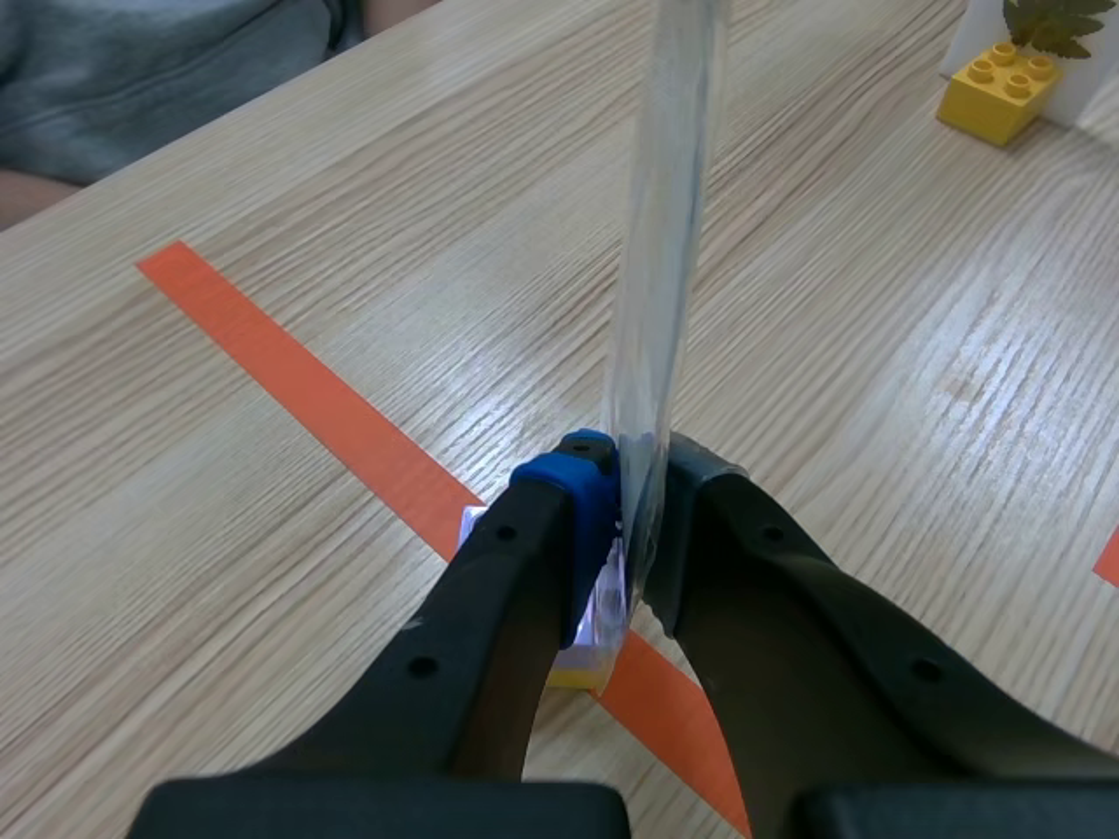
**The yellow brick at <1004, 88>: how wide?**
about 3.6 cm

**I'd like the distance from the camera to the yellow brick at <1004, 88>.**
about 27.9 cm

